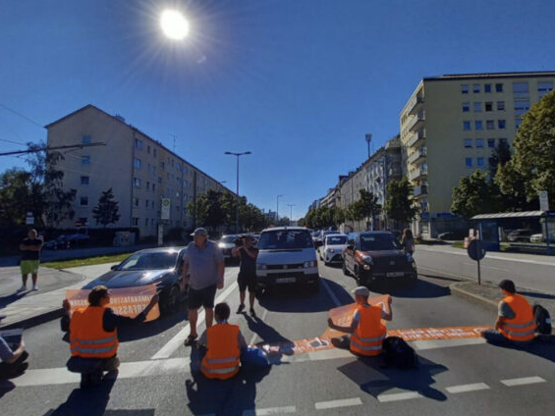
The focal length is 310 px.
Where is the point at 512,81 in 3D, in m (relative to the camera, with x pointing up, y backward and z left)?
(18.87, -43.68, -35.14)

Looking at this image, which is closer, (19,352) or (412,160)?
(19,352)

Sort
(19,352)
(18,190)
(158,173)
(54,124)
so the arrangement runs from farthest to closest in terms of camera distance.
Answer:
(158,173), (54,124), (18,190), (19,352)

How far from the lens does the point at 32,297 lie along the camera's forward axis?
8.89m

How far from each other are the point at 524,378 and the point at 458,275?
8.42 meters

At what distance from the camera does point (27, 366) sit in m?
4.36

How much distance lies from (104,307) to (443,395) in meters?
4.03

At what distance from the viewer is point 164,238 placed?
51059mm

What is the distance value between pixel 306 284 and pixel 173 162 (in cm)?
5825

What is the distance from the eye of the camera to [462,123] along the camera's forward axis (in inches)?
1761

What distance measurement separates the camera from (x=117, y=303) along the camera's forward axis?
6.09 meters

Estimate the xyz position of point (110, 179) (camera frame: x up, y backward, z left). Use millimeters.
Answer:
(3873, -44865, 22124)

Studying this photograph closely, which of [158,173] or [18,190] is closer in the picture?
[18,190]

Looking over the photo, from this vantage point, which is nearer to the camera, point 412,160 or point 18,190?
point 18,190

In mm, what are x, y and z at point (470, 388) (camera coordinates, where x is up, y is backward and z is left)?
(-1936, -3175, -2070)

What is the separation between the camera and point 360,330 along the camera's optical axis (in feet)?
13.5

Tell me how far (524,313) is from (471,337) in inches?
34.5

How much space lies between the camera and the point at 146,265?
312 inches

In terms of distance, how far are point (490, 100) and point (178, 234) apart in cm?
5418

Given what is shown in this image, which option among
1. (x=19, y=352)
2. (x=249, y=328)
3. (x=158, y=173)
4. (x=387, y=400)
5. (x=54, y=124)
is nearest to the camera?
(x=387, y=400)

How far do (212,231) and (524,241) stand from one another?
49389mm

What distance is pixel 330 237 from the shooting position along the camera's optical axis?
17.4m

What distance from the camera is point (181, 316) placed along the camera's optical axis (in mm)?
6973
